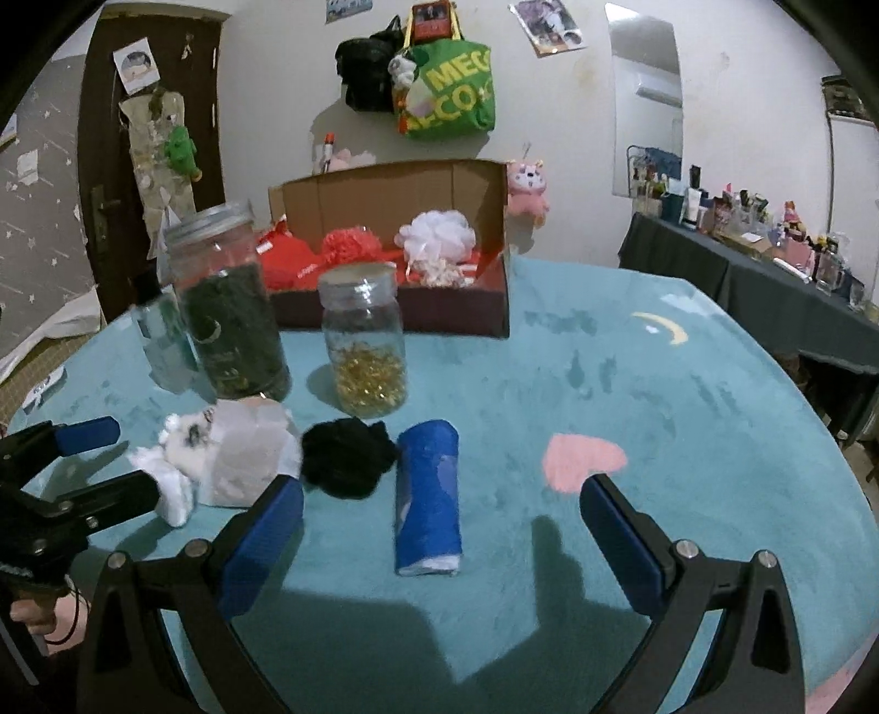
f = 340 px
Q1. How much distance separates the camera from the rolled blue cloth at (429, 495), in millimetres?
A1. 127

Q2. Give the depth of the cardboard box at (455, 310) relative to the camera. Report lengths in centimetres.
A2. 24.6

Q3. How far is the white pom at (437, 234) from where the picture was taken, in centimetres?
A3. 38.0

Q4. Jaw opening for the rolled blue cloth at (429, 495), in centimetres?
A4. 2.6

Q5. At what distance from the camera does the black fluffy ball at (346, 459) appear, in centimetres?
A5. 13.7

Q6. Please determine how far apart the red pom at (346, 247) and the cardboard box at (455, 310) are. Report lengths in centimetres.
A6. 22.9

